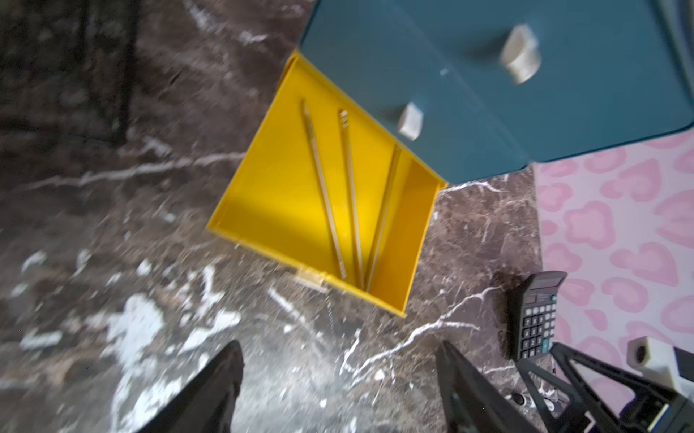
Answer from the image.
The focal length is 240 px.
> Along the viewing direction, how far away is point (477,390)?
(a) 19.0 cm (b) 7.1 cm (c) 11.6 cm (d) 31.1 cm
b
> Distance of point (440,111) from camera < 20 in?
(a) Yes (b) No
a
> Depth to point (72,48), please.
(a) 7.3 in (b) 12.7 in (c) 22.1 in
a
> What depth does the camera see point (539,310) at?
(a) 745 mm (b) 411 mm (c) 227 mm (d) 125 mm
b
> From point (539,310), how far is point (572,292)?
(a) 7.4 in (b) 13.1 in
a
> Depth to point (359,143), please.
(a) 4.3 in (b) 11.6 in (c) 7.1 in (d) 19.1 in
b
